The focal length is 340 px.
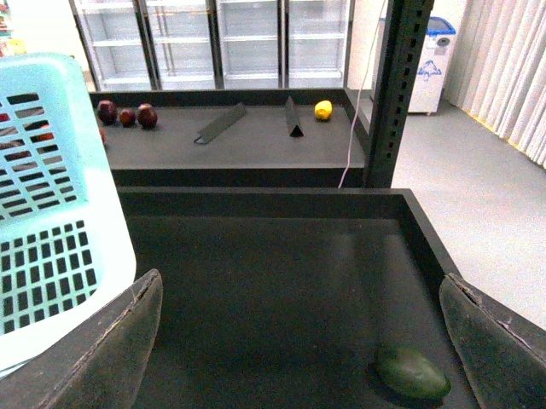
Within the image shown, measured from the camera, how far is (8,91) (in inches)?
12.41

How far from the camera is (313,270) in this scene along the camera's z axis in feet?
2.20

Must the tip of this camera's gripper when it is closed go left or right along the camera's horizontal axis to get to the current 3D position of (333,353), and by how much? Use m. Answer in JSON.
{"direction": "right", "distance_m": 0.084}

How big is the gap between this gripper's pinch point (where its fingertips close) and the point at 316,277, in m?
0.57

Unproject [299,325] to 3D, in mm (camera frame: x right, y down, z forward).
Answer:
(43, 192, 560)

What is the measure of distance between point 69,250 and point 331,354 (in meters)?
0.39

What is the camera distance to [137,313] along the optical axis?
3.22 inches

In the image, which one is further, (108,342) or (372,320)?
(372,320)

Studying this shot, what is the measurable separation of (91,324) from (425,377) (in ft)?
1.55

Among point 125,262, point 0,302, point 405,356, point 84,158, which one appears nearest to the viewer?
point 125,262

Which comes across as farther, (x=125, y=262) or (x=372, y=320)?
(x=372, y=320)

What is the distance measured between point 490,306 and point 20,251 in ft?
1.48

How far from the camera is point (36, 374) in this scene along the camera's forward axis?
61mm

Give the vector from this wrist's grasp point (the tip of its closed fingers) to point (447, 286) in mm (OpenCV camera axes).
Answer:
(42, 0, -4)

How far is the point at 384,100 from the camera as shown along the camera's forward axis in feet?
2.30

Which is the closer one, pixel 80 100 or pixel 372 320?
pixel 80 100

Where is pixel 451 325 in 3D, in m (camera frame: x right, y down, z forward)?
(0.050, 0.033, 0.094)

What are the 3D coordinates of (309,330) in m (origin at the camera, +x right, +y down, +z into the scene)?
(0.059, 0.198, 0.551)

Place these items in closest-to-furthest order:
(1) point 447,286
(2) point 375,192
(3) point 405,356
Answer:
(1) point 447,286
(3) point 405,356
(2) point 375,192

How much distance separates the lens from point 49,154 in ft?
1.16

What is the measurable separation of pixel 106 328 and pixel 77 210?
1.250 ft

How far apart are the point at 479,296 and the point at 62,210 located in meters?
0.43

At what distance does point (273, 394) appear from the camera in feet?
1.52

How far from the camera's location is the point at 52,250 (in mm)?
376

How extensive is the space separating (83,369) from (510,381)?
0.09 meters

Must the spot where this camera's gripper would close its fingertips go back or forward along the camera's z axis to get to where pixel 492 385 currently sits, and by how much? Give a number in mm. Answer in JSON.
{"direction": "back", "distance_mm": 21}

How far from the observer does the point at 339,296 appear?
61.3 cm
